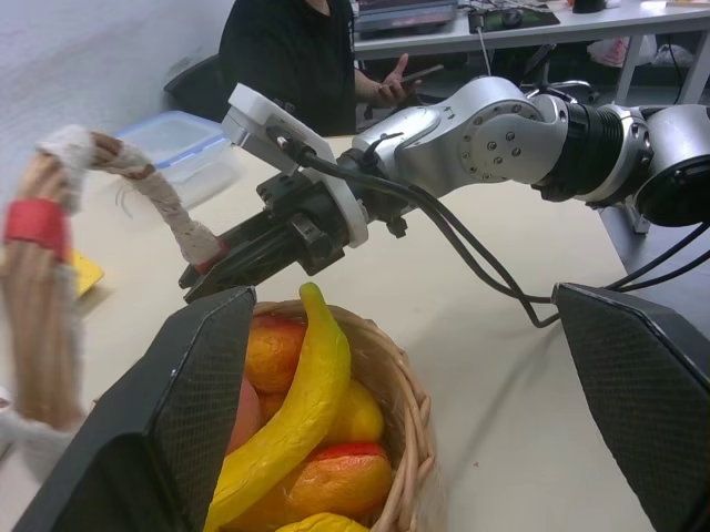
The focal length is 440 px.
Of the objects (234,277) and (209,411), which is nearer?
(209,411)

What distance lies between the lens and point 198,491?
2.66 inches

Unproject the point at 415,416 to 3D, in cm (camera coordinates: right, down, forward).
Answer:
(3.1, 7.5, 22.0)

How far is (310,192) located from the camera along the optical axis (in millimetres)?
252

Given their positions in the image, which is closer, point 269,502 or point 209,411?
point 209,411

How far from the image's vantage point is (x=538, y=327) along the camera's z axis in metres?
0.349

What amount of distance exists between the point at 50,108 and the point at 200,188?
28.6 cm

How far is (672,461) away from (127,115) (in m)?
0.917

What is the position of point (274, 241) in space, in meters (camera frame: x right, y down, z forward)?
(-0.046, -0.015, 0.249)

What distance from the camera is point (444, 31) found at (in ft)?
3.382

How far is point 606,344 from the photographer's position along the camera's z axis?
82 millimetres

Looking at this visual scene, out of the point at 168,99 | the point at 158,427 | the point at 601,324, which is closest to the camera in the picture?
the point at 158,427

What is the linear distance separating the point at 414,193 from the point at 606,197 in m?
0.145

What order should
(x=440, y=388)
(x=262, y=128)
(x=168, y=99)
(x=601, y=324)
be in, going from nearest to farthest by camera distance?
(x=601, y=324) → (x=262, y=128) → (x=440, y=388) → (x=168, y=99)

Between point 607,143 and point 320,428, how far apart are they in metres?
0.246

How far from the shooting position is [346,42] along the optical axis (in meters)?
0.959

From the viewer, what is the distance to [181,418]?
6.3cm

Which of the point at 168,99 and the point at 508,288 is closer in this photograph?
the point at 508,288

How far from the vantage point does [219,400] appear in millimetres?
76

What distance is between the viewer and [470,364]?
1.099 feet

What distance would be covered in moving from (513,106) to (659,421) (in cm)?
21.8

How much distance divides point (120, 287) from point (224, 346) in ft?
1.537

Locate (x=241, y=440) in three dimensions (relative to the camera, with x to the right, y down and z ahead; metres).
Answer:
(-0.065, 0.100, 0.251)
